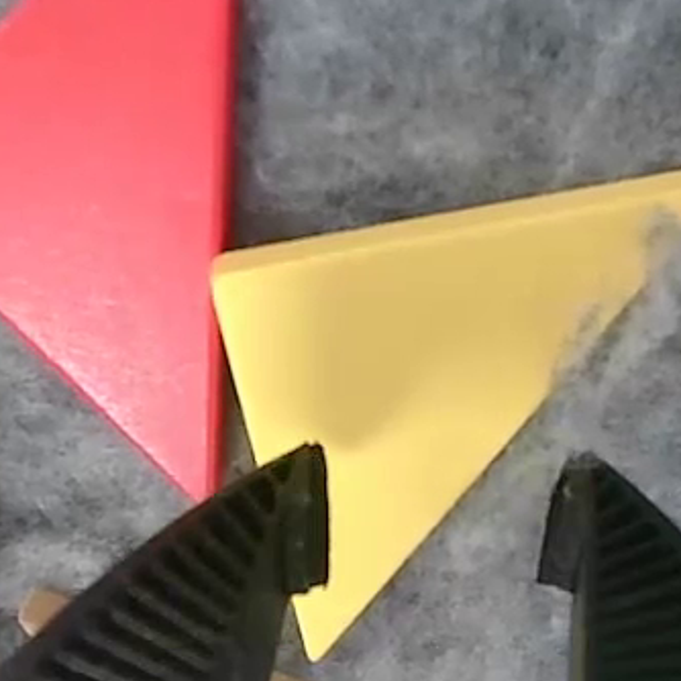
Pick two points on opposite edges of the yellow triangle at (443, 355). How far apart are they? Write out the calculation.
True size ≈ 4.2 cm
Opposite edges: (307, 239), (522, 423)
Size in the image = √((522 − 307)² + (423 − 239)²) = 283 px
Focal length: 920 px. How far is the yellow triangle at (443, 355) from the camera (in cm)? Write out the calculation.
Distance = focal length × true size / size in the image = 920 × 4.2 / 283 = 13.7 cm
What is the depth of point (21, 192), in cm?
13.0
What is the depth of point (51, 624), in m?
0.09
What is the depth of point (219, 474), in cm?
14.7
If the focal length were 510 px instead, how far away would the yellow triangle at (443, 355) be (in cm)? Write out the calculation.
Distance = focal length × true size / size in the image = 510 × 4.2 / 283 = 7.6 cm
